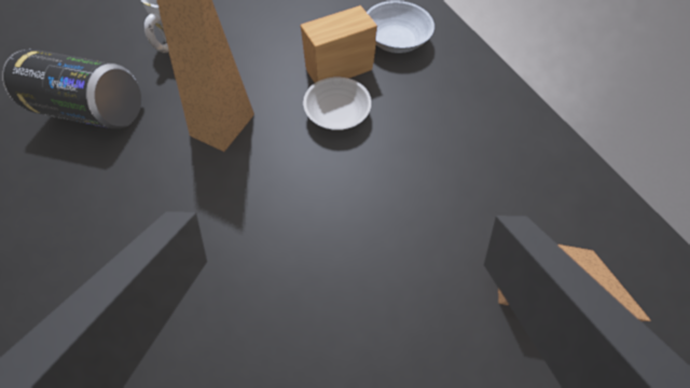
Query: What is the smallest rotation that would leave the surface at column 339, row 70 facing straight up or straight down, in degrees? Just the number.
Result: 90
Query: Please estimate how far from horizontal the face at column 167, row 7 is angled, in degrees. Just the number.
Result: 70
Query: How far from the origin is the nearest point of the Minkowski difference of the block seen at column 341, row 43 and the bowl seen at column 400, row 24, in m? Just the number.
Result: 0.012
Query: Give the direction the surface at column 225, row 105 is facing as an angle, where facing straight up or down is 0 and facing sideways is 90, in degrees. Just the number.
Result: 90
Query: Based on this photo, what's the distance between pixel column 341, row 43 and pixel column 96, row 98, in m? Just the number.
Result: 0.281
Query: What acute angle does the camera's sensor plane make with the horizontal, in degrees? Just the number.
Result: 26
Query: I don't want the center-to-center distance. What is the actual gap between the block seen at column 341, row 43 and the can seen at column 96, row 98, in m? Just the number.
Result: 0.212
